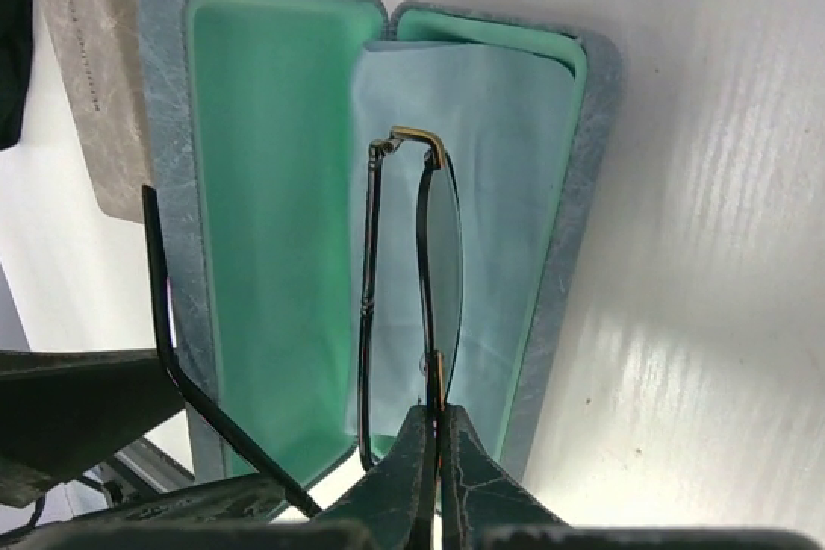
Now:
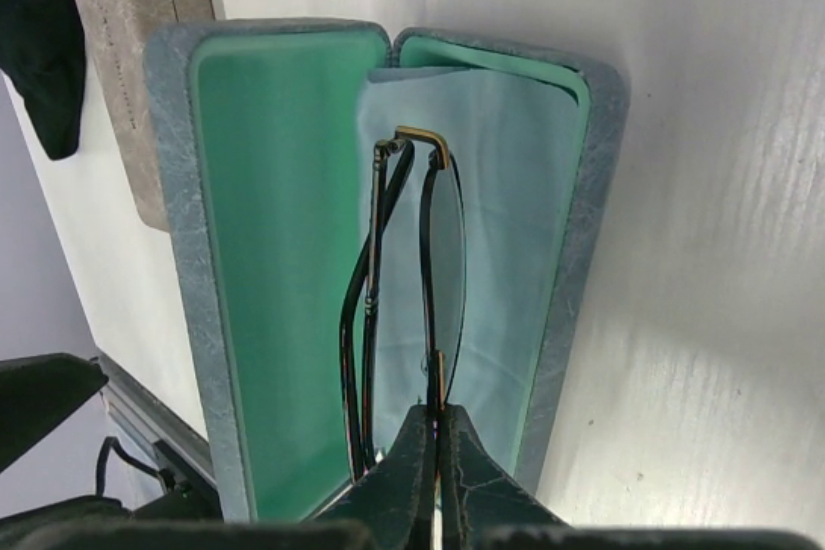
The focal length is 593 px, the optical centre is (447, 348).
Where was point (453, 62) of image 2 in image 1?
[449, 37]
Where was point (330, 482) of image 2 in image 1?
[314, 474]
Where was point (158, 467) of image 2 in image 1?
[102, 480]
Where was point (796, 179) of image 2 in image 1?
[800, 147]
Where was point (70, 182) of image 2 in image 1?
[9, 175]
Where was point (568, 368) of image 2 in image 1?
[563, 347]
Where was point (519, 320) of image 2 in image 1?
[514, 300]
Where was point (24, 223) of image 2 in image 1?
out of view
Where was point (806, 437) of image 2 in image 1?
[805, 402]
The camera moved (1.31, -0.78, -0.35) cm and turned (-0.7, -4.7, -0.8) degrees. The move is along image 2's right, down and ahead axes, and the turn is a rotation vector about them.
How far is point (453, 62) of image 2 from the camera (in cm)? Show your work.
Match in image 1: (449, 37)
Lens distortion: small
Without the rotation = (449, 37) rotated by (0.7, 4.7, 0.8) degrees = (502, 27)
Shift in x = 502 − 453 = 49 px
Pixels from centre = 502 − 447 = 55 px
Depth = (focal length × move right − pixels from centre × move ahead) ÷ shift = (593 × 1.31 − 55 × (-0.35)) ÷ 49 = (776.83 − (-19.25)) ÷ 49 = 796.08 ÷ 49 = 16.2 cm
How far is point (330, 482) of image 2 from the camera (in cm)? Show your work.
Match in image 1: (314, 474)
Lens distortion: small
Without the rotation = (314, 474) rotated by (0.7, 4.7, 0.8) degrees = (363, 463)
Shift in x = 363 − 330 = 33 px
Pixels from centre = 363 − 447 = -84 px
Depth = (focal length × move right − pixels from centre × move ahead) ÷ shift = (593 × 1.31 − (-84) × (-0.35)) ÷ 33 = (776.83 − 29.4) ÷ 33 = 747.43 ÷ 33 = 22.6 cm
